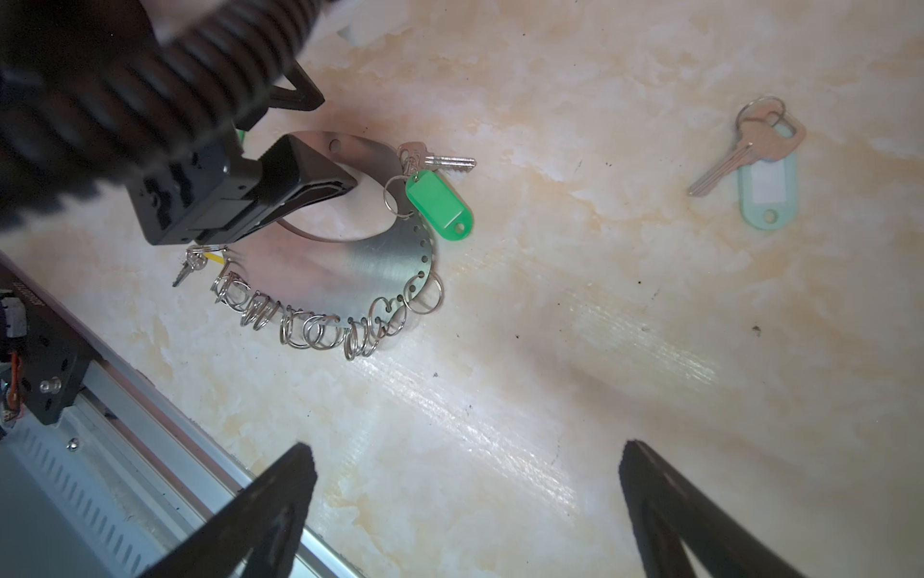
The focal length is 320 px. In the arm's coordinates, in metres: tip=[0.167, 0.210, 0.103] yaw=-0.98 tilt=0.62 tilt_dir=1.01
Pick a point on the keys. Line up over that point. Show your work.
Keys: at (754, 165)
Where the gripper would land: (508, 387)
Offset right in the picture ≈ 0.123 m
Offset up in the picture ≈ 0.106 m
Picture right, in the arm's axes = (cos(yaw), sin(yaw)) = (cos(-0.98), sin(-0.98)) = (0.557, -0.830)
Picture up, in the arm's axes = (-sin(yaw), cos(yaw)) = (0.830, 0.557)
Move = offset right · picture right + offset up · picture up = 0.123 · (0.557, -0.830) + 0.106 · (0.830, 0.557) = (0.156, -0.043) m
New position = tip + move = (0.167, 0.210) + (0.156, -0.043) = (0.323, 0.167) m
Length of the move = √(0.156² + (-0.043)²) = 0.162 m
Lined up before moving (within 0.02 m)? 0.162 ≥ 0.02, so no
